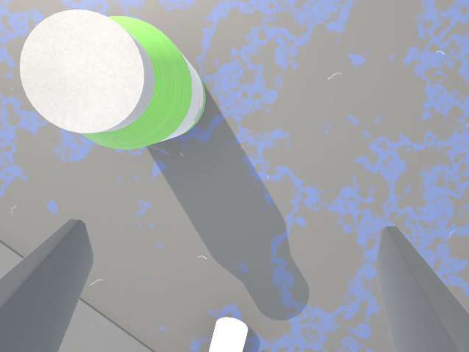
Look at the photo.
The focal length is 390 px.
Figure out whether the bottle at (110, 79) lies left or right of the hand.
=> left
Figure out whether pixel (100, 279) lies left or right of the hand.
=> left
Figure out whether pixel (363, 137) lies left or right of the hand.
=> right
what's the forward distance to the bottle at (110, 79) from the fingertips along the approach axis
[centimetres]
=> 0.9 cm
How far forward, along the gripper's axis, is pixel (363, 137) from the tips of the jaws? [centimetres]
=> 11.3 cm
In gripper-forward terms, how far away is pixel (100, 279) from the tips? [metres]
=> 0.071 m
